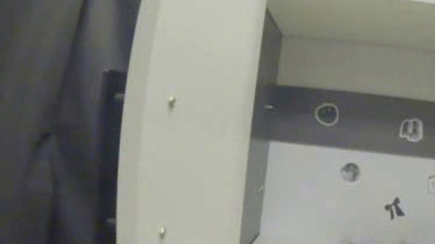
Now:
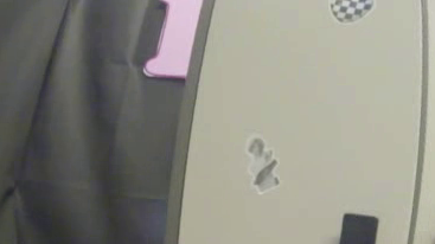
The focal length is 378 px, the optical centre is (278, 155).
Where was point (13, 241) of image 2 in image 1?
[48, 189]
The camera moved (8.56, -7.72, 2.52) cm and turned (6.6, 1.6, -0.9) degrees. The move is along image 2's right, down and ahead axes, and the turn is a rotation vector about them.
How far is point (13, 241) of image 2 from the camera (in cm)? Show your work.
Match in image 1: (48, 189)
Lens distortion: too large to triangulate
Estimated depth ≈ 91.1 cm
